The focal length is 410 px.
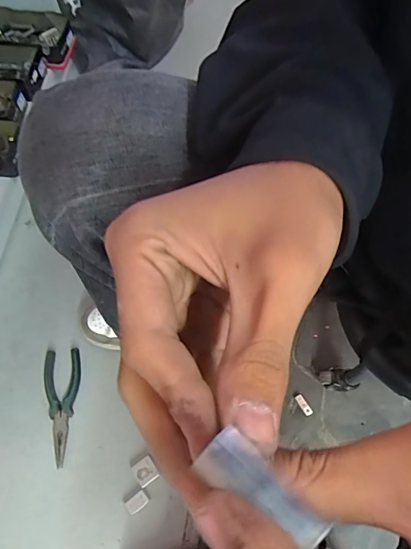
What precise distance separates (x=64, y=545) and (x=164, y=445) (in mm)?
631

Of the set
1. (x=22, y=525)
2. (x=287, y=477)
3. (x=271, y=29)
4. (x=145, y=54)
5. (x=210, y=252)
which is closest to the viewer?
(x=287, y=477)

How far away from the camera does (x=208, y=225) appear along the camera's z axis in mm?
142

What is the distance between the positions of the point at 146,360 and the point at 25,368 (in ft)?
2.19

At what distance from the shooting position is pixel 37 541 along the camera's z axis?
0.60m

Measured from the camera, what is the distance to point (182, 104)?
23.4 cm

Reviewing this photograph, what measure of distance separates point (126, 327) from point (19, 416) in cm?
66.2

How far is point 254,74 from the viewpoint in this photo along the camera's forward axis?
205 millimetres

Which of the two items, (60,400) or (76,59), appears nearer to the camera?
(60,400)

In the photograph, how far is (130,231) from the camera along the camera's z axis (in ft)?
0.47

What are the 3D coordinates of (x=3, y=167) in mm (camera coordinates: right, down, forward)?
(-372, -189, 777)

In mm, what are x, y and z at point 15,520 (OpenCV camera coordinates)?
(-302, 392, 609)

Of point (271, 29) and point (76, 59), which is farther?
point (76, 59)

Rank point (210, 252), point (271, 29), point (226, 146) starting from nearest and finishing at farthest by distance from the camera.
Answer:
point (210, 252) < point (226, 146) < point (271, 29)

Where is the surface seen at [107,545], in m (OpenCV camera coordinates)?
(-0.153, 0.422, 0.592)

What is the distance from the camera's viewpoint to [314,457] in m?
0.11

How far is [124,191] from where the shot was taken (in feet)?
0.71

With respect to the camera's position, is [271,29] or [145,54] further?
[145,54]

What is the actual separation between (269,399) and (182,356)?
0.098 ft

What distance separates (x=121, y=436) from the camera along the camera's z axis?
0.66 metres

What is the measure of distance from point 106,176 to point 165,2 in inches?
35.27

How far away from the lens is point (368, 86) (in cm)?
20.5

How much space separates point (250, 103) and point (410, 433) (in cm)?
15.2
